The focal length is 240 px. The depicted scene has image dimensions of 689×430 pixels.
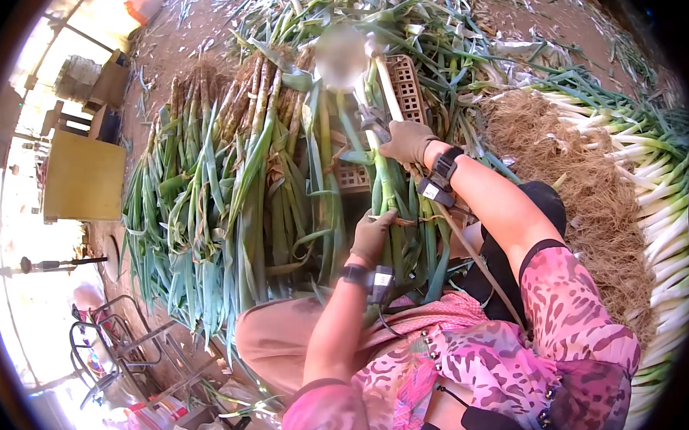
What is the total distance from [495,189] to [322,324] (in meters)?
0.337

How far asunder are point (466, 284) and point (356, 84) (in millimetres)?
572

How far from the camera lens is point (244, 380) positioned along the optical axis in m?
0.954

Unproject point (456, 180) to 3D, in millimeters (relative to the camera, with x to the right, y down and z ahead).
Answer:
(170, -53, 330)

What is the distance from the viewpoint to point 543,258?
0.198 m

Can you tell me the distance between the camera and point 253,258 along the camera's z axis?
508 millimetres

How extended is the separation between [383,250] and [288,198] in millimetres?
265

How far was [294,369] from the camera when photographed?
0.370 metres

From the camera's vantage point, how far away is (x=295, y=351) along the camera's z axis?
368mm

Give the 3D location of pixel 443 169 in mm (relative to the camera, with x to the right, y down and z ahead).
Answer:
(151, -70, 338)

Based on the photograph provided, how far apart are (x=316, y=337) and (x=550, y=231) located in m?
0.378

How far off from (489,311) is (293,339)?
38.5 centimetres

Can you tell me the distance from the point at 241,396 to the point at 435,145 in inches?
57.89

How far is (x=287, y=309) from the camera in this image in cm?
45.6

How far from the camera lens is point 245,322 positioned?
401 mm

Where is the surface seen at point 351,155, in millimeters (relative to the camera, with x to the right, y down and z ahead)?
(18, -145, 570)

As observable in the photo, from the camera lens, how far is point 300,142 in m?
0.646

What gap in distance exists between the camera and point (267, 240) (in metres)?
0.561

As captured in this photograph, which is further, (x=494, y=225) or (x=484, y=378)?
(x=494, y=225)
